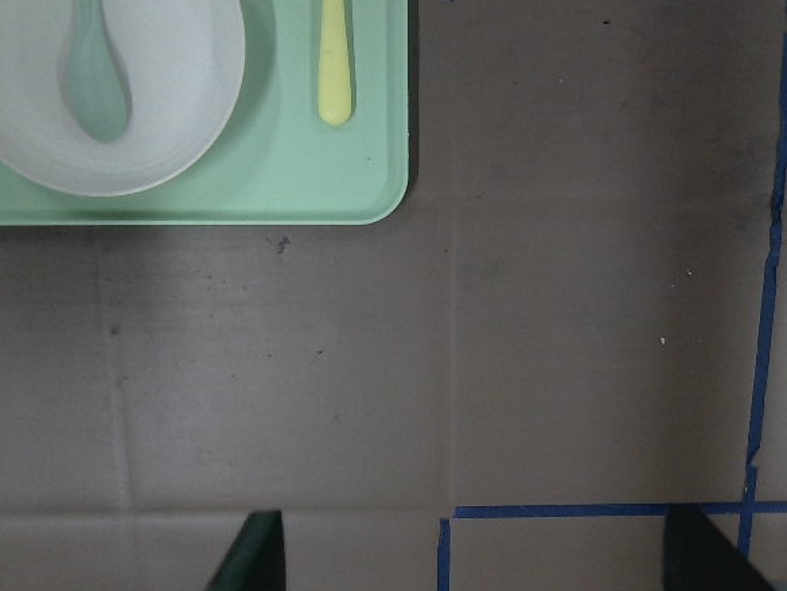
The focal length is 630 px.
Query: How far away is the tray seen at [279, 166] from the hand's fingertips in m?
Result: approx. 0.328 m
Query: What move in the plane at right angles to the fingers makes the tool tip face the plate seen at [174, 27] head-on in m?
Result: left: 0.179 m, then up: 0.210 m
Query: Along the approach direction, how far is the plate seen at [174, 27] past the fingertips in m?
Result: approx. 0.272 m
